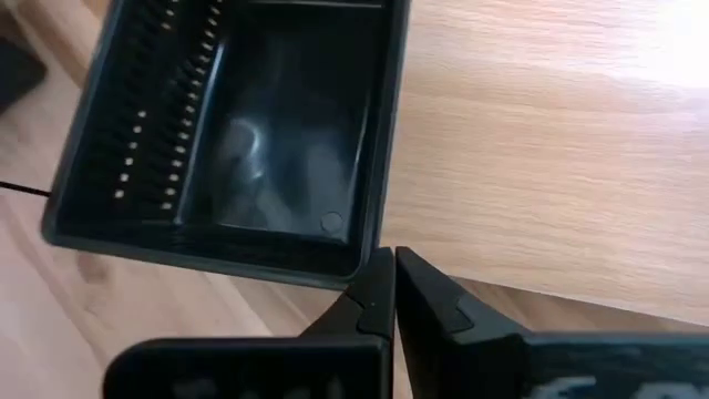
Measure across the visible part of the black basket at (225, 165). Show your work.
Actual size ≈ 11.6 cm
Edge pixels: (80, 105), (390, 147)
Size in the image = √((390 - 80)² + (147 - 105)²) = 313 px
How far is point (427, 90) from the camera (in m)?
0.19
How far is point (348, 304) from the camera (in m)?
0.07
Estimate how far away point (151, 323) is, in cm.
22.8
